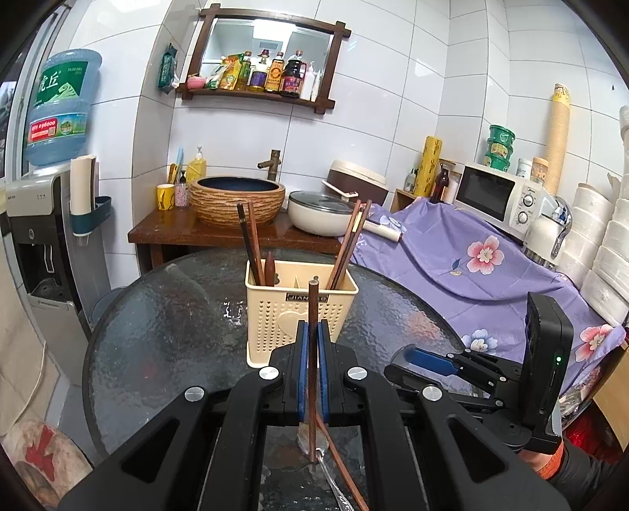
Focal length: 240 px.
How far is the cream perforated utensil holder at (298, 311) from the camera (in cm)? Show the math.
Real size ≈ 13.4 cm
Edges: (246, 313), (348, 311)
Size in pixels = √((348 - 246)² + (313 - 311)²) = 102 px
Distance = focal length × real size / size in pixels = 240 × 13.4 / 102 = 31.5 cm
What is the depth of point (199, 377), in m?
0.302
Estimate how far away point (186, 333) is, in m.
0.373
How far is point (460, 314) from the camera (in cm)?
72.9
